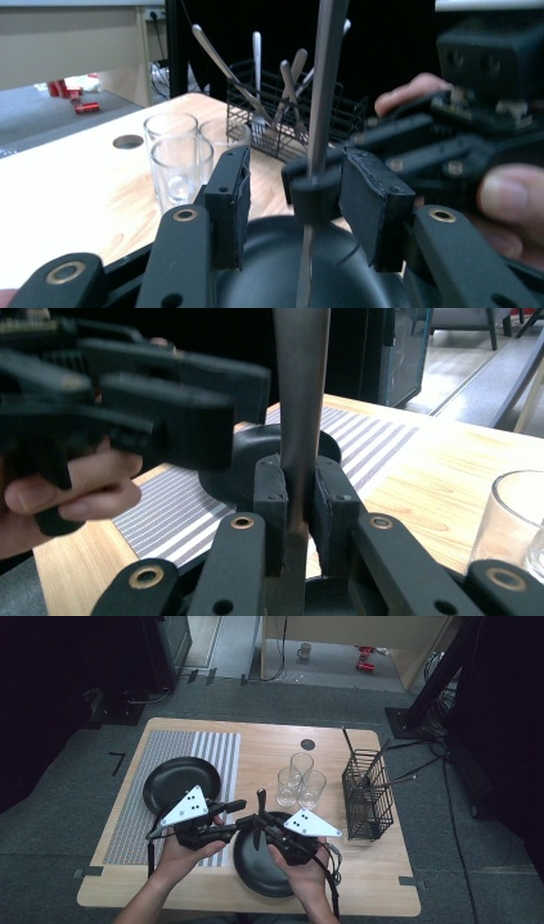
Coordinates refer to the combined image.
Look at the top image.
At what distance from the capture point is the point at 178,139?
1.020 feet

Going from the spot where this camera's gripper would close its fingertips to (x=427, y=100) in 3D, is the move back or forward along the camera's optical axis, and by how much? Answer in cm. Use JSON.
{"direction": "forward", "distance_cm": 4.7}

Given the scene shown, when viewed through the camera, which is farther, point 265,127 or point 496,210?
point 265,127

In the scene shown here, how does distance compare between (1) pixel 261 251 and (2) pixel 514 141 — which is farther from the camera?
(1) pixel 261 251

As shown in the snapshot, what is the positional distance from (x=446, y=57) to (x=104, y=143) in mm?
497

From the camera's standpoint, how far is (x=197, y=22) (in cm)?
141.5

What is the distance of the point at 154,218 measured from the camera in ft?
1.14

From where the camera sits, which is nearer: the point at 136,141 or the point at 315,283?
the point at 315,283

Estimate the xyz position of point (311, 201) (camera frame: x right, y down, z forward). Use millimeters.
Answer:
(17, 21, 119)

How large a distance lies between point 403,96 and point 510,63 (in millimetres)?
57

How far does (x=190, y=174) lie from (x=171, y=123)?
0.11m

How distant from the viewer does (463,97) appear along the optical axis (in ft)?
0.49

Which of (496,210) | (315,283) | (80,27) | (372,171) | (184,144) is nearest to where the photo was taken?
(372,171)

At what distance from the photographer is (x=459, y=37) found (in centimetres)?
13.6

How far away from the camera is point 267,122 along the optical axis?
0.48 meters

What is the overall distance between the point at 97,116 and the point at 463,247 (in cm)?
214.9

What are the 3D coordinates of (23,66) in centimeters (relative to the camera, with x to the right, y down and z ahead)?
(-115.6, -41.0, 128.9)

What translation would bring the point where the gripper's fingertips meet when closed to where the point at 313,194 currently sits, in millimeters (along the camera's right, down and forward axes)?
(8, 10, 4)

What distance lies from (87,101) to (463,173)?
2.35 m

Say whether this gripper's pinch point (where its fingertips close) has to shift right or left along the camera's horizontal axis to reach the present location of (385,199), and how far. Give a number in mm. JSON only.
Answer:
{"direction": "right", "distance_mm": 18}

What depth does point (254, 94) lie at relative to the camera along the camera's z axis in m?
0.45

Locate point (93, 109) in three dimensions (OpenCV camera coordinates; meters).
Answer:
(-1.210, -0.300, 1.873)

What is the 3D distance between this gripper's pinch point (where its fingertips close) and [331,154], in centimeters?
3.3

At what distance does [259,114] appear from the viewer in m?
0.48

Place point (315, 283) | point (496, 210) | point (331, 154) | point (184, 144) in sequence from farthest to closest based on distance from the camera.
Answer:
point (184, 144), point (315, 283), point (331, 154), point (496, 210)

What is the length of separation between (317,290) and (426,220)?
0.25 m

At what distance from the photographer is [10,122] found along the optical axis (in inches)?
64.00
